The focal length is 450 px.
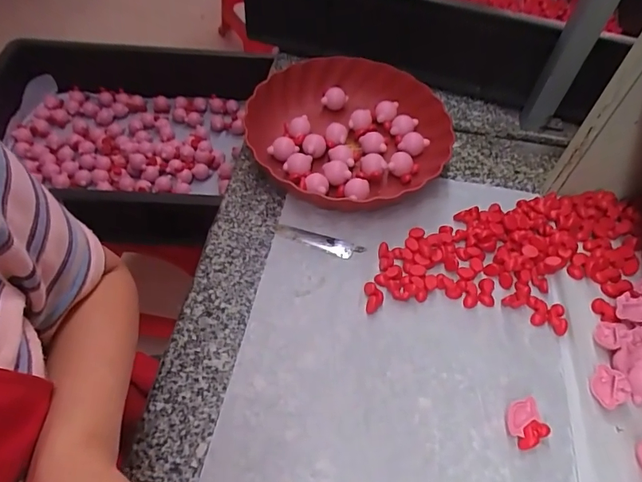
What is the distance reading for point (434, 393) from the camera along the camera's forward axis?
1.294 feet

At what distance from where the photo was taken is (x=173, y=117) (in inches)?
37.48

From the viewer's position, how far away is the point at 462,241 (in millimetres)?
492

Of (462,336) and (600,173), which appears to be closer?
(462,336)

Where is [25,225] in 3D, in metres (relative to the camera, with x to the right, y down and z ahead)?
(-0.166, -0.009, 0.250)

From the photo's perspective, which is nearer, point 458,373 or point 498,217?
point 458,373

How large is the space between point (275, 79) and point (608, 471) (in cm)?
55.0

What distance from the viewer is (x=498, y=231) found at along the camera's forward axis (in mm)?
487

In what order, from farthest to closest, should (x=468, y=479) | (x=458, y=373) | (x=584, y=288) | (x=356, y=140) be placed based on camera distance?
(x=356, y=140), (x=584, y=288), (x=458, y=373), (x=468, y=479)

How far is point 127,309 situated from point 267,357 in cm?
12.8

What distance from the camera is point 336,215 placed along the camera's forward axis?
51.1cm

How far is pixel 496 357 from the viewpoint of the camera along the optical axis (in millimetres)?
418

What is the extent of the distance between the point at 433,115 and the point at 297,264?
0.274m

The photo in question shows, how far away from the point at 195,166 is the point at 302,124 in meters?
0.353

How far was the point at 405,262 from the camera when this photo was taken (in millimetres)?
469

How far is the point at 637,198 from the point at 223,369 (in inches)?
18.99

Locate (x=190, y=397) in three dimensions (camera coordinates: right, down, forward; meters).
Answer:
(-0.112, 0.134, 0.382)

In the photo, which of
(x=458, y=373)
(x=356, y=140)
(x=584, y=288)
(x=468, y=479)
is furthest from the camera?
(x=356, y=140)

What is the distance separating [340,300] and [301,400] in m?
0.104

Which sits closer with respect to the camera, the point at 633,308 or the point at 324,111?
the point at 633,308

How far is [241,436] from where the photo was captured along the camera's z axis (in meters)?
0.365

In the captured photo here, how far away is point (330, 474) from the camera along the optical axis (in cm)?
35.3

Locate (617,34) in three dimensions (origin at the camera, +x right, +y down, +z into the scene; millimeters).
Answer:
(335, -233, 503)
